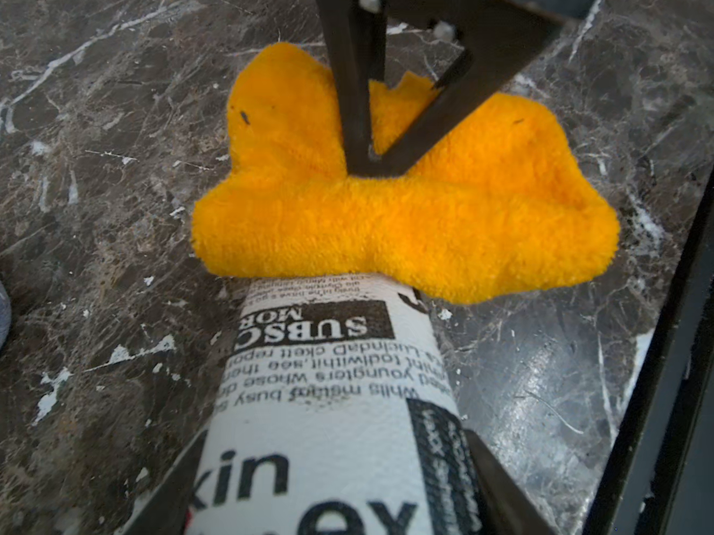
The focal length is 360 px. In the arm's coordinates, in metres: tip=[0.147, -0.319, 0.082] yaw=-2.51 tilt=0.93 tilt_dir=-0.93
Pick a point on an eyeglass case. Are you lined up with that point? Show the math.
Eyeglass case: pixel (327, 372)
Where the gripper would land if lowered straight down: (336, 450)
Error right in the image ≈ -0.002 m
Error up in the image ≈ 0.015 m
Image right, in the arm's axes = (cos(yaw), sin(yaw)) = (cos(-2.51), sin(-2.51)) = (-0.807, -0.590)
Image up, in the arm's axes = (-sin(yaw), cos(yaw)) = (0.590, -0.807)
Move = error right × image right + error up × image up = -0.002 × (-0.807, -0.590) + 0.015 × (0.590, -0.807) = (0.010, -0.011) m
Target = tip + move = (0.147, -0.319) + (0.010, -0.011) = (0.157, -0.330) m
Distance to move = √(0.010² + (-0.011)²) = 0.015 m
Lined up (within 0.02 m)? 0.015 < 0.02, so yes
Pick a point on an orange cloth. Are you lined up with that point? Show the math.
Orange cloth: pixel (411, 226)
Where the gripper would land if lowered straight down: (336, 450)
Error right in the image ≈ 0.023 m
Error up in the image ≈ 0.056 m
Image right, in the arm's axes = (cos(yaw), sin(yaw)) = (cos(-2.51), sin(-2.51)) = (-0.807, -0.590)
Image up, in the arm's axes = (-sin(yaw), cos(yaw)) = (0.590, -0.807)
Move = error right × image right + error up × image up = 0.023 × (-0.807, -0.590) + 0.056 × (0.590, -0.807) = (0.014, -0.059) m
Target = tip + move = (0.147, -0.319) + (0.014, -0.059) = (0.161, -0.378) m
Distance to move = √(0.014² + (-0.059)²) = 0.061 m
Lined up (within 0.02 m)? 0.061 ≥ 0.02, so no
